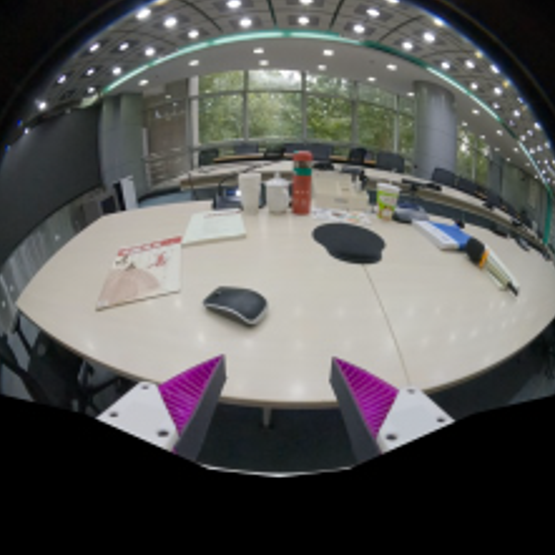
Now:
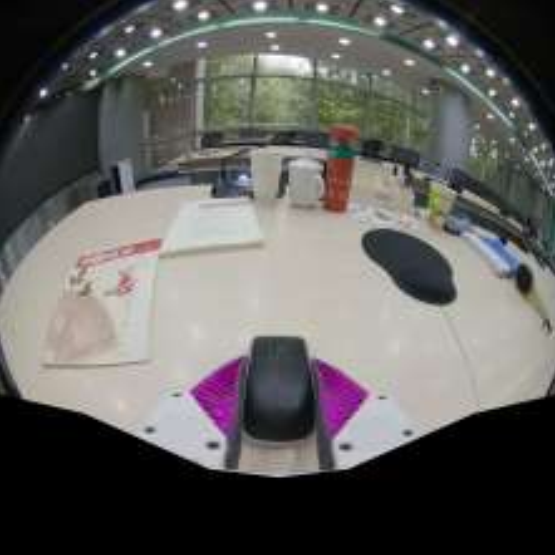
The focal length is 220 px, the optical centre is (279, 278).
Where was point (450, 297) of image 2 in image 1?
[374, 259]
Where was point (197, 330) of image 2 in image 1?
[207, 276]
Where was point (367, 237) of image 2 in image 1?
[319, 228]
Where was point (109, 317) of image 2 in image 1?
[153, 276]
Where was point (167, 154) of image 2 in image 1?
[165, 171]
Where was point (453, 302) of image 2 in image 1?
[376, 263]
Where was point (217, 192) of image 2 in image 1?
[216, 205]
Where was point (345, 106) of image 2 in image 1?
[336, 115]
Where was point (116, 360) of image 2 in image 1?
[160, 293]
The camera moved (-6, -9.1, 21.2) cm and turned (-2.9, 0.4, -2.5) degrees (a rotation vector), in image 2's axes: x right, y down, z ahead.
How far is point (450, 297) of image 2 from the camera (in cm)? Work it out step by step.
Same point in image 1: (374, 259)
Lens distortion: too large to triangulate
Depth by eye ≈ 27.9 cm
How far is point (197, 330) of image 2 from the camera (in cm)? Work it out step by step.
Same point in image 1: (207, 276)
Lens distortion: too large to triangulate
Depth by eye ≈ 22.9 cm
